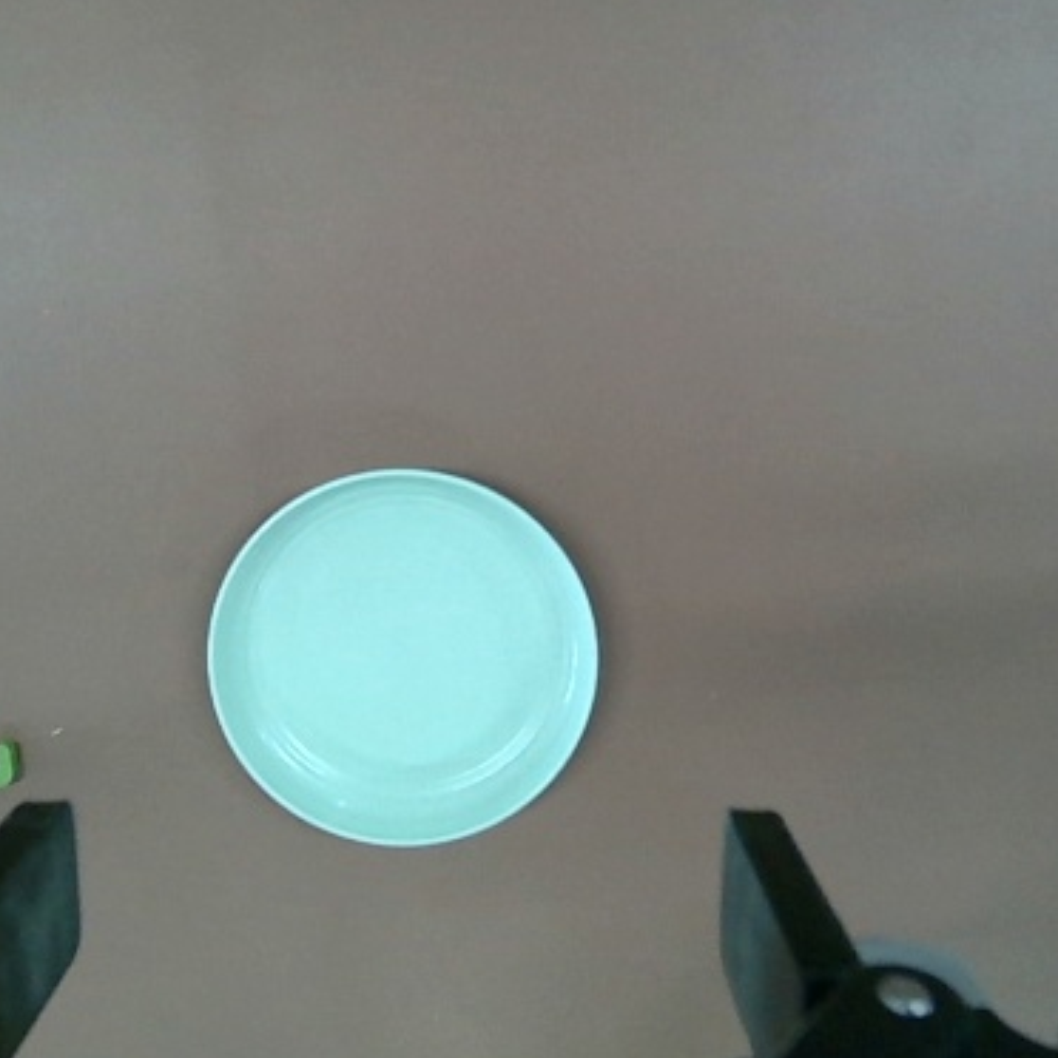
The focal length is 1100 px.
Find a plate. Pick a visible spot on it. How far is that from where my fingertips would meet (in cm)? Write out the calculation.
Where the fingertips would meet: at (409, 834), depth ~ 16.4 cm
Plate: at (402, 627), depth ~ 57.5 cm
Forward = object depth - fingertip depth = 57.5 - 16.4 = 41.1 cm
Right of the fingertips ~ -3.1 cm
Down from the fingertips ~ 4.1 cm
Total distance = sqrt(forward**2 + right**2 + down**2) = sqrt(41.1**2 + (-3.1)**2 + 4.1**2) = 41.4 cm
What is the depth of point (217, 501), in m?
0.571
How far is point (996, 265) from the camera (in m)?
0.557
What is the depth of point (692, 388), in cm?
56.5
